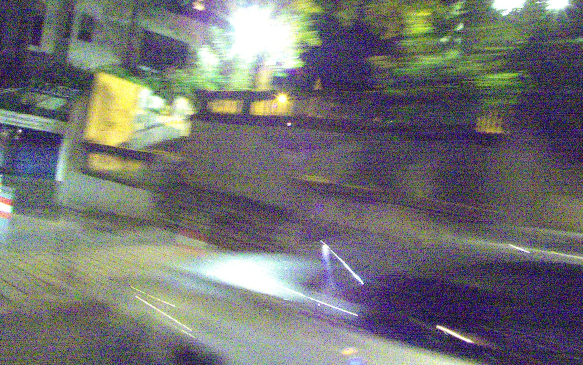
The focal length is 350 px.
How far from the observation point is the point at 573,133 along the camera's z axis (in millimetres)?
4468

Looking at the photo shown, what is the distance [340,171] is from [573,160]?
5644mm

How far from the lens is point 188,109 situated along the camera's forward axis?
16505 millimetres

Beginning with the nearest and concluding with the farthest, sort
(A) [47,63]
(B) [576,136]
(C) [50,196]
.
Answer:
(B) [576,136] < (C) [50,196] < (A) [47,63]

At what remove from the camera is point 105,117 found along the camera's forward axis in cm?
1107

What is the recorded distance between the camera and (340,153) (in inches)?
383

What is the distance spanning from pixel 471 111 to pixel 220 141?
8852 mm

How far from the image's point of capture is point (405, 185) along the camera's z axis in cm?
873

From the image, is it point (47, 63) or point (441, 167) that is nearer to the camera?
point (441, 167)

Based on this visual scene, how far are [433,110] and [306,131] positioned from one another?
191 inches

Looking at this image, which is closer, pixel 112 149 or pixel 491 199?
pixel 491 199

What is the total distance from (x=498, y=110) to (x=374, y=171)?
476 centimetres

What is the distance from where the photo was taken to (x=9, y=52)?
966 inches

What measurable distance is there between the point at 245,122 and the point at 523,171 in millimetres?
8380

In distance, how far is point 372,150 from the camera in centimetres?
925

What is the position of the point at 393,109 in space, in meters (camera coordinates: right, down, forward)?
(1.84, -1.26, 6.40)

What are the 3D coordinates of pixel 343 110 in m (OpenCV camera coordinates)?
(1.46, -1.92, 9.82)

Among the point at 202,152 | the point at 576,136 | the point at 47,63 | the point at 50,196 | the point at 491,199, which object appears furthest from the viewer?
the point at 47,63

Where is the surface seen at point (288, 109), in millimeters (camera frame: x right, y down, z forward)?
(-71, -2096, 10656)

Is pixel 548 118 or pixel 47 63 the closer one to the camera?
pixel 548 118

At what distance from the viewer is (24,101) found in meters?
16.0

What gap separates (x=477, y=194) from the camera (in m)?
7.95

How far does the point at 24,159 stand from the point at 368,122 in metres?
17.7
